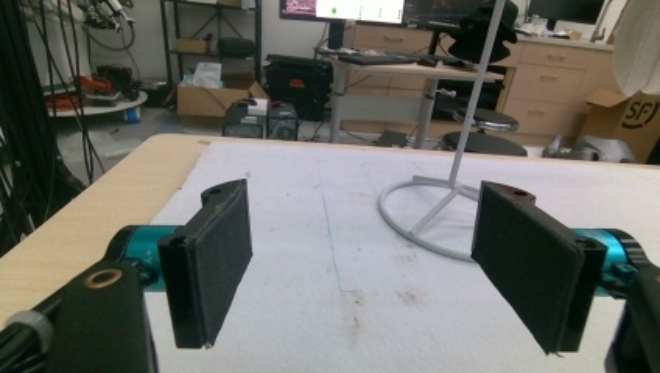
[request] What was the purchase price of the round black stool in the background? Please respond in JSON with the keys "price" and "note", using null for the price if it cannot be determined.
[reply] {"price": null, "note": "The purchase price cannot be determined from the photo."}
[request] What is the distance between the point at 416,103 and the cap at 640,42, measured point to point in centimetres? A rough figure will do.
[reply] ~196 centimeters
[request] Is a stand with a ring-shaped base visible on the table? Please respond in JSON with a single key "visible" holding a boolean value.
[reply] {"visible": true}
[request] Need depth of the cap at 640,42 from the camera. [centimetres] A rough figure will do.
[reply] ~23 centimeters
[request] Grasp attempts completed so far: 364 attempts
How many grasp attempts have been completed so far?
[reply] 364 attempts
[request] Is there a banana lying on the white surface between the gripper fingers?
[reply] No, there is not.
